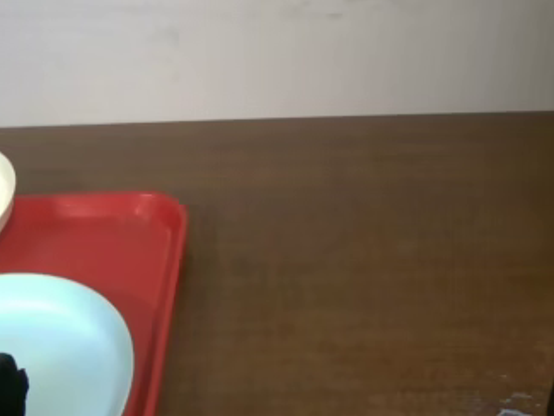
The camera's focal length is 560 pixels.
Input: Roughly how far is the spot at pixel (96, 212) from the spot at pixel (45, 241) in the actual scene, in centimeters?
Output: 4.5
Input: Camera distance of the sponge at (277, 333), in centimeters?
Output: Not found.
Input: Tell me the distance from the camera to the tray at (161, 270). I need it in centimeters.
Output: 39.1
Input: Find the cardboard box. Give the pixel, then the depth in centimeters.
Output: Cardboard box not visible.
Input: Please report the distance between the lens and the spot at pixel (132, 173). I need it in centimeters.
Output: 51.6
